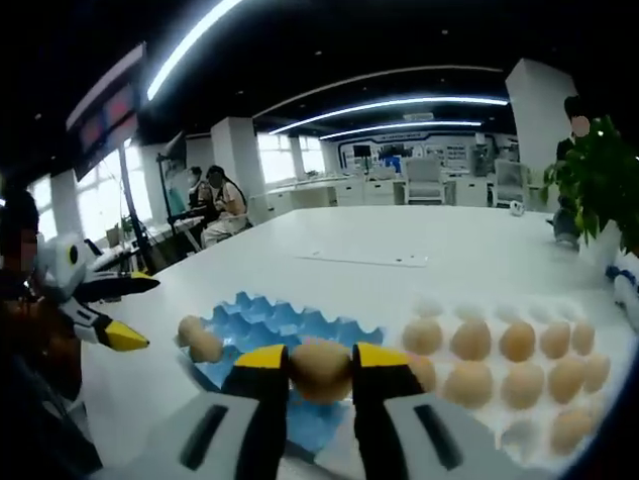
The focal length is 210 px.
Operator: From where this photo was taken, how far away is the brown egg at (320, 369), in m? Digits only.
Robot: 0.095
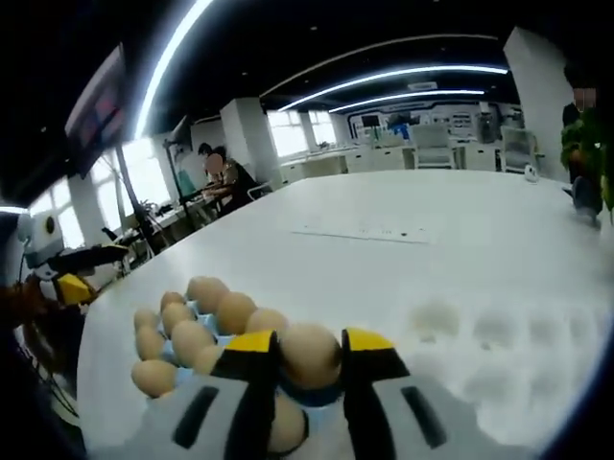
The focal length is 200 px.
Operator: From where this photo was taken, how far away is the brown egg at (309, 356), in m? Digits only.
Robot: 0.082
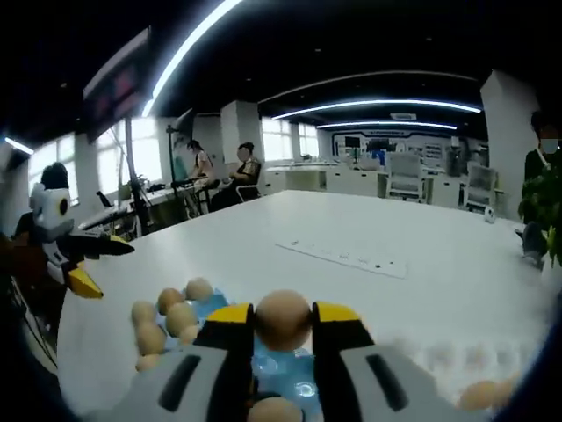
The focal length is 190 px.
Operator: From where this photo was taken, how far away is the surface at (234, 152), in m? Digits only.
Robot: 4.011
